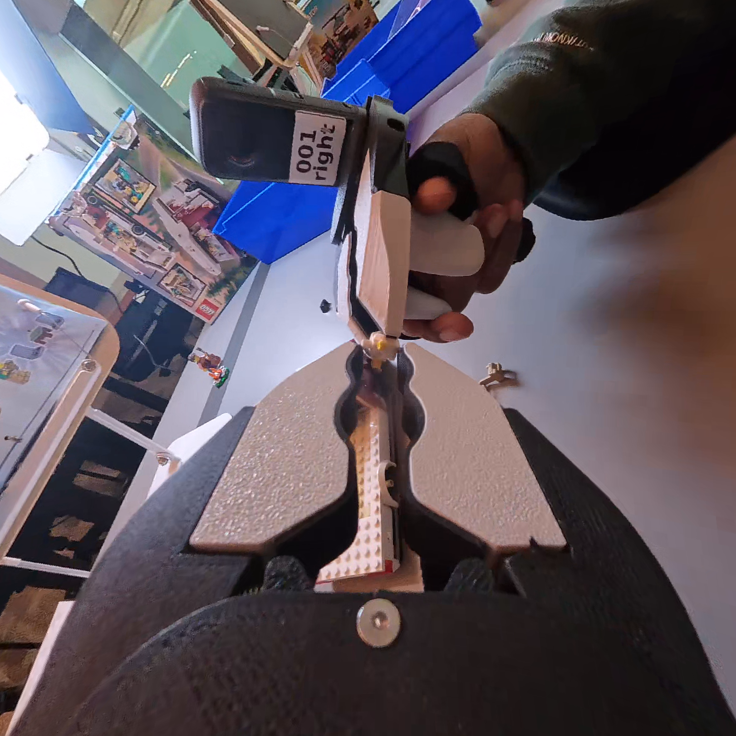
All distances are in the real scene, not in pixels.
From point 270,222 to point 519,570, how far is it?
24.01 inches

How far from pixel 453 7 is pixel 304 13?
81.4 centimetres

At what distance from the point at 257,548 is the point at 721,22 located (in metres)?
0.349

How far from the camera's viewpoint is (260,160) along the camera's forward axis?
0.689ft

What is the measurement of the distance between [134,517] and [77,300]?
190.5cm

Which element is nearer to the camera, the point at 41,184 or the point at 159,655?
the point at 159,655

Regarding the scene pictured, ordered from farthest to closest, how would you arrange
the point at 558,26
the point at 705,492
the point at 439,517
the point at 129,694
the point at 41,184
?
the point at 41,184
the point at 558,26
the point at 705,492
the point at 439,517
the point at 129,694

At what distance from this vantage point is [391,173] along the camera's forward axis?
0.147m

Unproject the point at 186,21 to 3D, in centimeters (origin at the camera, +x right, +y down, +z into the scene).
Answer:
(-214.5, -413.9, 451.5)

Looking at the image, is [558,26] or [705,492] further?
[558,26]

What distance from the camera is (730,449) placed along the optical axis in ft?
0.512

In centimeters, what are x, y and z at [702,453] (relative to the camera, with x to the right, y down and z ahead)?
(15.4, 3.9, 16.2)

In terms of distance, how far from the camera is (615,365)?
0.205m

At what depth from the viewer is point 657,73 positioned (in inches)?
8.35

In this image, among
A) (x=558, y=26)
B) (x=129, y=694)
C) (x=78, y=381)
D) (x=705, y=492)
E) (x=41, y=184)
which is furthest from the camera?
(x=41, y=184)

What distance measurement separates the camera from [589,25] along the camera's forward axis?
0.656 feet

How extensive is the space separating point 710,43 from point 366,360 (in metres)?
0.291

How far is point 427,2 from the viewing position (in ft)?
1.886

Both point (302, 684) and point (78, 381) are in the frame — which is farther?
point (78, 381)

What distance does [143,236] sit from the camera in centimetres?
61.9

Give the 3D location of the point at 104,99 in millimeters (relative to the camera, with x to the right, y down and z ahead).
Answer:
(-2880, -2949, 4177)

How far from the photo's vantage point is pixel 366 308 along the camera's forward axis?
139 millimetres

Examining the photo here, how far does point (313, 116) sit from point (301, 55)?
1014 millimetres
